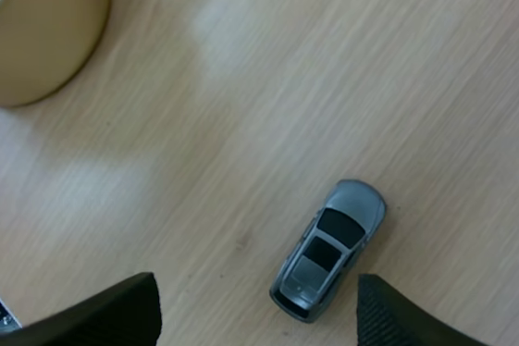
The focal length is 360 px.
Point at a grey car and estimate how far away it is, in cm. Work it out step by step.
Position in the image: (328, 249)
Edges: (287, 312), (369, 185)
Size in pixels = sqrt((369 - 287)^2 + (312 - 185)^2) = 151 px
Actual size ≈ 6.6 cm
Depth = focal length * actual size / size in pixels = 360 * 6.6 / 151 = 15.7 cm
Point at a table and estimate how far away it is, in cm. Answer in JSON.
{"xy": [481, 105], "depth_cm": 16.8}
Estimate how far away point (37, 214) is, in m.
0.219
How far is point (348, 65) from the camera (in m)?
0.188
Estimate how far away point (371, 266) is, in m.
0.166
